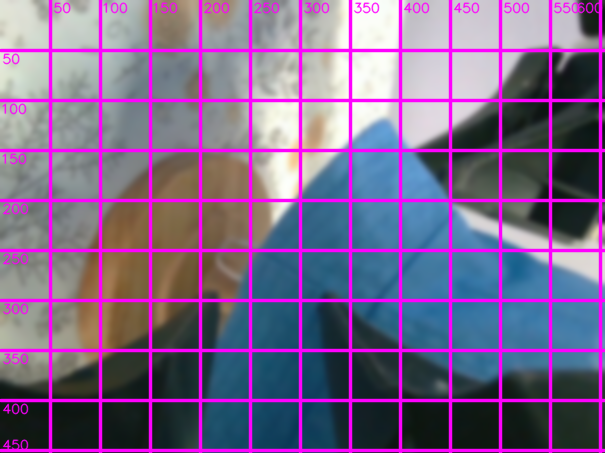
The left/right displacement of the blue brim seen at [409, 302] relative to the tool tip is 52 mm to the right.
